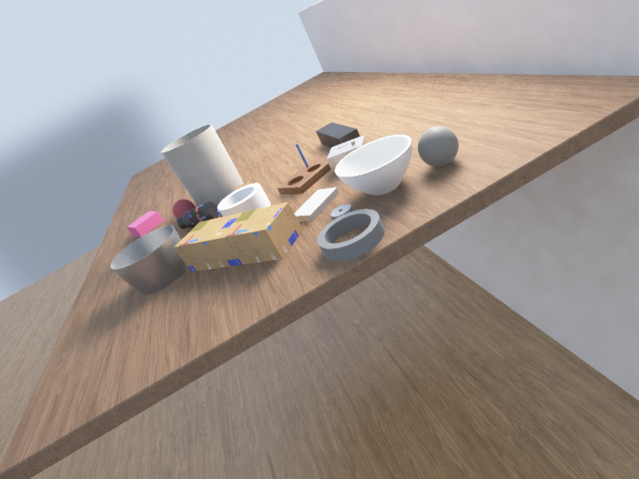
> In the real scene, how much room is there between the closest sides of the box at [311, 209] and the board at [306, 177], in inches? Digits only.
2.6
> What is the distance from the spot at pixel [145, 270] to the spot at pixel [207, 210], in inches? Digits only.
10.1
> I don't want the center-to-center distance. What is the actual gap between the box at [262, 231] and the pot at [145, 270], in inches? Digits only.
0.4
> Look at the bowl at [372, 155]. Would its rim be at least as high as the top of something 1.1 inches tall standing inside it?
yes
